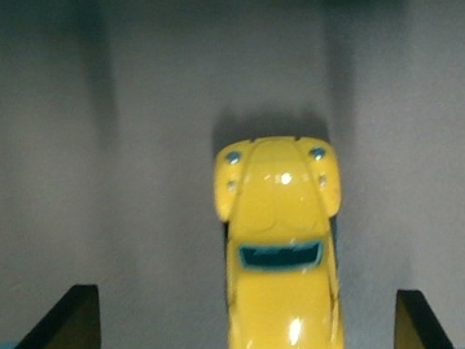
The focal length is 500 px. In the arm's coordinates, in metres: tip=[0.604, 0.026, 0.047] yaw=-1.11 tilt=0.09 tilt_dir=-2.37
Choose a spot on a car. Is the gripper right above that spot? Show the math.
Car: at (279, 258)
Going straight down, the gripper lands at: (249, 308)
Error right in the picture ≈ 0.011 m
Error up in the picture ≈ 0.017 m
Picture right, in the arm's axes = (cos(yaw), sin(yaw)) = (cos(-1.11), sin(-1.11)) = (0.445, -0.896)
Picture up, in the arm's axes = (-sin(yaw), cos(yaw)) = (0.896, 0.445)
Move = error right * picture right + error up * picture up = 0.011 * (0.445, -0.896) + 0.017 * (0.896, 0.445) = (0.020, -0.002) m
Target = tip + move = (0.604, 0.026) + (0.020, -0.002) = (0.624, 0.024) m
Distance to move = sqrt(0.020^2 + (-0.002)^2) = 0.02010 m
Lined up (within 0.02 m)? 0.02010 >= 0.02, so no
